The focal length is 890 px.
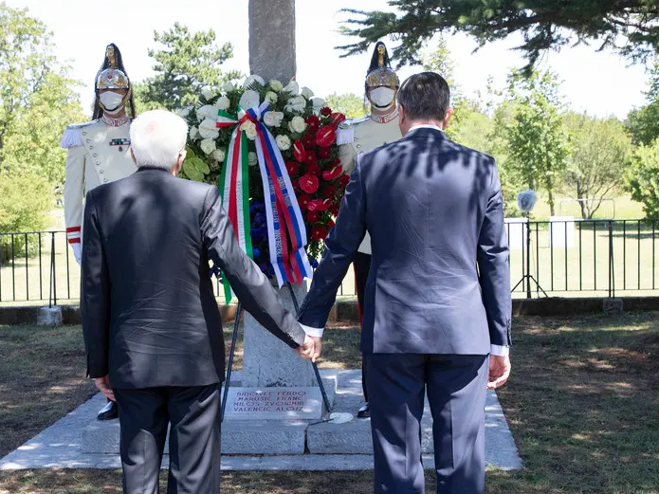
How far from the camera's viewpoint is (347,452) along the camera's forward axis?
5300mm

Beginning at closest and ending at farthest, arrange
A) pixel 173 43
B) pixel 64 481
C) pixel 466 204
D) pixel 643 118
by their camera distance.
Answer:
pixel 466 204 → pixel 64 481 → pixel 643 118 → pixel 173 43

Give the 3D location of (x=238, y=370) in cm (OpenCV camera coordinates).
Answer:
(-87, 118, 848)

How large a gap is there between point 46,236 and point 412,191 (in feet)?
72.8

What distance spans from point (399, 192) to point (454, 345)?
0.59 m

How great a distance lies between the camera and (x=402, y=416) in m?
3.26

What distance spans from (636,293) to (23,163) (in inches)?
697

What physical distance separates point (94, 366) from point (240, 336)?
21.8 feet

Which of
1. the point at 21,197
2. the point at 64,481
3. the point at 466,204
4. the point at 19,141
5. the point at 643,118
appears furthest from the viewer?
the point at 643,118

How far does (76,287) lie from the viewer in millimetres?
15268

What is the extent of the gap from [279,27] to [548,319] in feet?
20.3

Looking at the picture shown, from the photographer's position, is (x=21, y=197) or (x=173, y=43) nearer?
(x=21, y=197)

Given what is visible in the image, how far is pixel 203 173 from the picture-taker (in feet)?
18.3

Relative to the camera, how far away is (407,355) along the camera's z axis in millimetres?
3259

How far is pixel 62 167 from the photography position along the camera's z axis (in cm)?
2619

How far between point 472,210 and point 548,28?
7.17 metres

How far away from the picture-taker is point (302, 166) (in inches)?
219

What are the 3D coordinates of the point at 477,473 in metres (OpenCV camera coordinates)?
(0.55, 0.84, 3.30)

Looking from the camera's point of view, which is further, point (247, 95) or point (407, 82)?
point (247, 95)

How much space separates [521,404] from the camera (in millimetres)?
6617

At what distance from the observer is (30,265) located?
782 inches

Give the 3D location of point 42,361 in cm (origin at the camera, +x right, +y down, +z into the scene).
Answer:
(-280, 112, 859)

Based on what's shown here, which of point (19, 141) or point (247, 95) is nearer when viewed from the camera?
point (247, 95)
